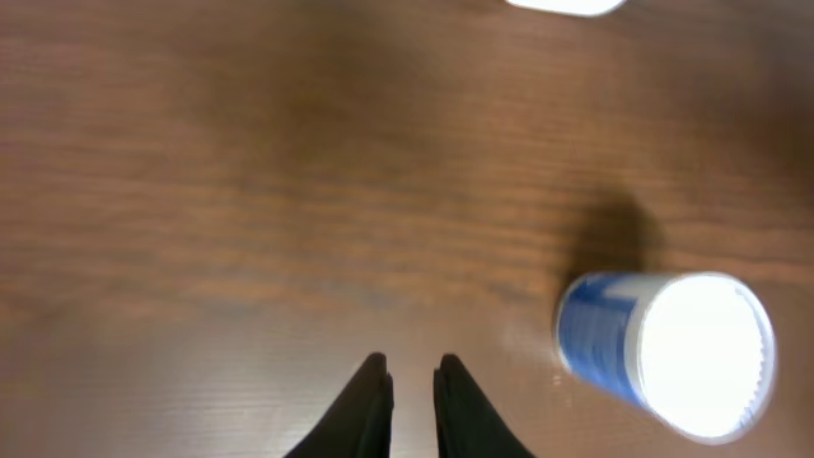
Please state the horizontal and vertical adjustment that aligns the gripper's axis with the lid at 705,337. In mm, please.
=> right 148 and down 67
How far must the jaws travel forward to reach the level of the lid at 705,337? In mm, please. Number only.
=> 90
